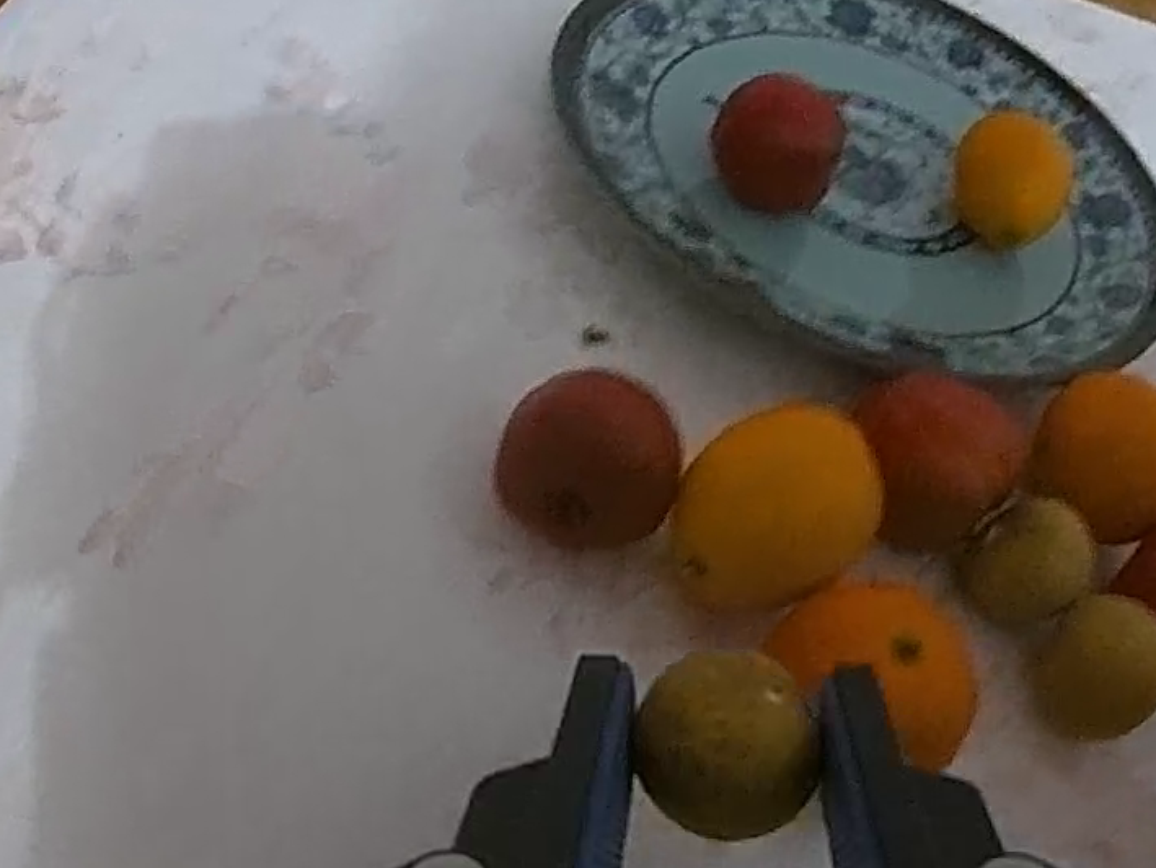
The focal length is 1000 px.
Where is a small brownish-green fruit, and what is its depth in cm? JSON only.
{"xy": [726, 743], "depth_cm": 10.7}
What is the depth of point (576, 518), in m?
0.162
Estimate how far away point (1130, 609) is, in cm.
16.9
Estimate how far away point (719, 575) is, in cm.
15.9
